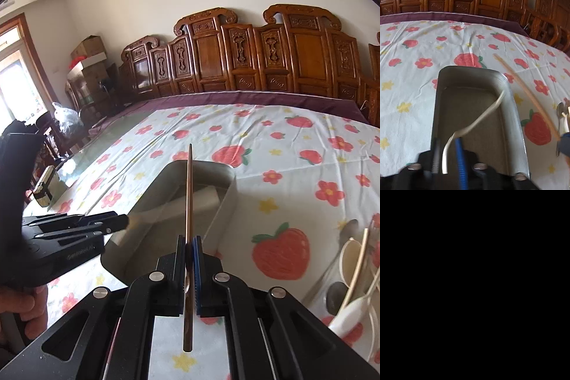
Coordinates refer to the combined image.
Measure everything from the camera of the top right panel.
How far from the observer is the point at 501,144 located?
0.681 feet

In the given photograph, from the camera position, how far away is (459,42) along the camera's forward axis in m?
0.388

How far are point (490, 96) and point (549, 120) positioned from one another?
0.152 m

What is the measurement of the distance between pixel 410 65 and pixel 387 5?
113.6 cm

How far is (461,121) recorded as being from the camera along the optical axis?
0.218 metres

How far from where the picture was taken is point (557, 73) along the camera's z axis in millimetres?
426

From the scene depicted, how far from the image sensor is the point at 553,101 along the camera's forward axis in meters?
0.313

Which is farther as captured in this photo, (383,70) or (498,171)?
(383,70)

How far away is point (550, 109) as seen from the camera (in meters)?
0.292

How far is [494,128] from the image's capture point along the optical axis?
22.4 cm

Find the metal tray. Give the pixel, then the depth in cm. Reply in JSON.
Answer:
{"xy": [507, 112], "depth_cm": 21.8}

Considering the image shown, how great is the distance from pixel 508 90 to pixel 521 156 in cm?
11.0

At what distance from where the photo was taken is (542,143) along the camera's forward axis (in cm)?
22.7

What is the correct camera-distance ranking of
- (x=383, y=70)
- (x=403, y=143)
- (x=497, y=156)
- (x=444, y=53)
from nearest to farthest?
(x=403, y=143) < (x=497, y=156) < (x=383, y=70) < (x=444, y=53)

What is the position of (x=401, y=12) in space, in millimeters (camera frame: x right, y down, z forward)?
(-611, -794, 901)

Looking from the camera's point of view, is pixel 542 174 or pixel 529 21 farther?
pixel 529 21

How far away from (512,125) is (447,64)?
0.672 feet

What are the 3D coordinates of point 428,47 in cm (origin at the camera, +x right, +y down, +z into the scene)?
(-12.7, -13.8, 34.3)
